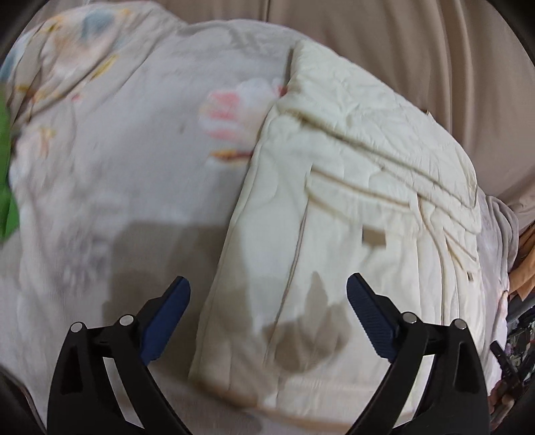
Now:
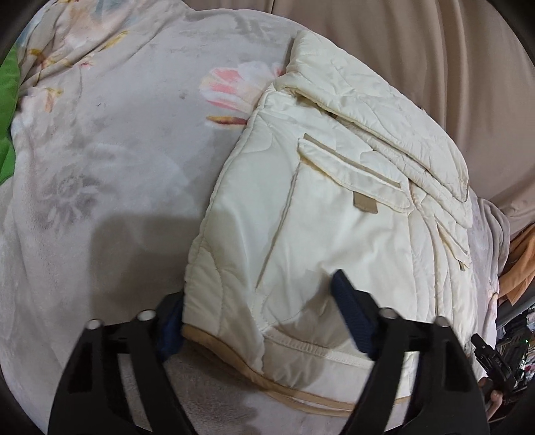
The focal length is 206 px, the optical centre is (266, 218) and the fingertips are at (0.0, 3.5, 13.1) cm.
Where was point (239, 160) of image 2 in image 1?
[245, 216]
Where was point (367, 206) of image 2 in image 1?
[375, 241]
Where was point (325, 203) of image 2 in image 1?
[334, 247]
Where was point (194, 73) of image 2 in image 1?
[191, 99]
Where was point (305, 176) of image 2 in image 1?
[313, 219]
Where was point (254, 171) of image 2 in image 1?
[262, 226]
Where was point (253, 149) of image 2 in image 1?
[259, 199]
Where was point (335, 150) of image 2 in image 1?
[343, 179]
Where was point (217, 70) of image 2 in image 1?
[215, 95]
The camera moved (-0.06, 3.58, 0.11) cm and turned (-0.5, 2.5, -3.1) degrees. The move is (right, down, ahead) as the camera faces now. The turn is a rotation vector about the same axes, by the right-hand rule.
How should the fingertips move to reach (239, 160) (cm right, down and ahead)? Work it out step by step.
Match in image 1: (245, 216)
Lens distortion: small
Corrected for the turn = (245, 216) rotated by (0.5, -2.5, 3.1) degrees = (236, 213)
Parallax in y = 213 - 160 = 53 px
Pixels from centre = 213 - 218 = -5 px
Depth = (focal length * move down - pixels from centre * move ahead) / parallax = (206 * 3.58 - (-5) * 0.11) / 53 = (737.48 - (-0.55)) / 53 = 738.03 / 53 = 13.9 cm
Right of the camera = (x - centre x) * depth / focal length = (239 - 266) * 13.9 / 206 = -1.8 cm
Down from the camera = (y - centre y) * depth / focal length = (160 - 218) * 13.9 / 206 = -3.9 cm
Offset = (right, down, depth) - fingertips = (-1.8, -3.9, 13.9) - (0.0, 3.5, 13.1) = (-1.8, -7.4, 0.8) cm
Would closing now pinch that exact spot? no
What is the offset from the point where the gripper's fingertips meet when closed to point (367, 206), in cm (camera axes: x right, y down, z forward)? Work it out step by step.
Match in image 1: (375, 241)
Lens distortion: too large to triangulate
Depth: about 17.3 cm
Right of the camera: about 9.2 cm
Down from the camera: about -1.1 cm
Offset = (right, down, depth) - fingertips = (9.2, -1.1, 17.3) - (0.0, 3.5, 13.1) = (9.2, -4.6, 4.2) cm
Would closing now pinch that exact spot? no
